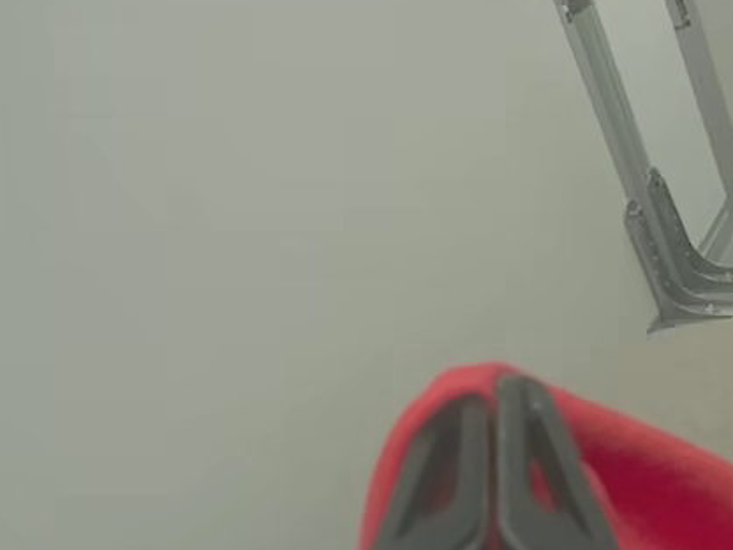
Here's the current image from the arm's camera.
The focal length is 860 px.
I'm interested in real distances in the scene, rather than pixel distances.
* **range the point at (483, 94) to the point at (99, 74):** 40 centimetres
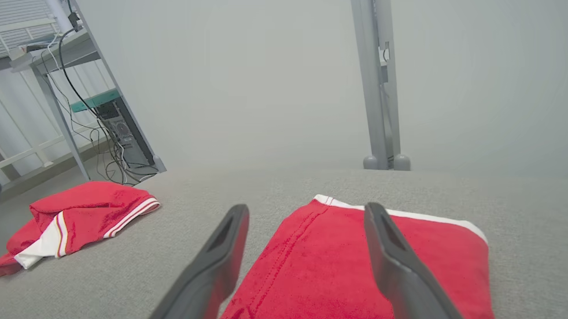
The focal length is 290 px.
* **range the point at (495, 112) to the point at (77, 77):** 260 centimetres
